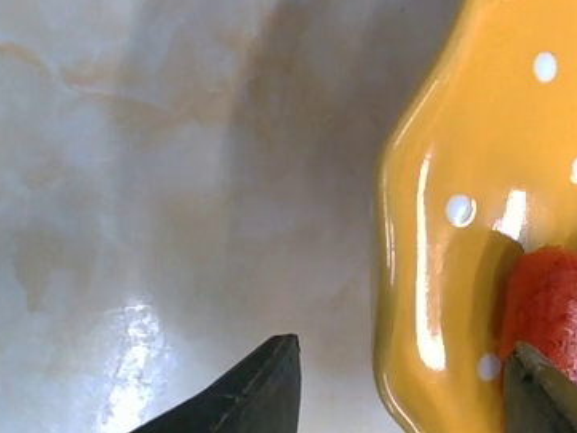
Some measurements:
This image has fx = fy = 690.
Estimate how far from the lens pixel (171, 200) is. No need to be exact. 0.20 m
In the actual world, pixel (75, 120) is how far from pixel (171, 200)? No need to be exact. 0.03 m
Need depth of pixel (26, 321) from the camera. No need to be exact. 0.18 m
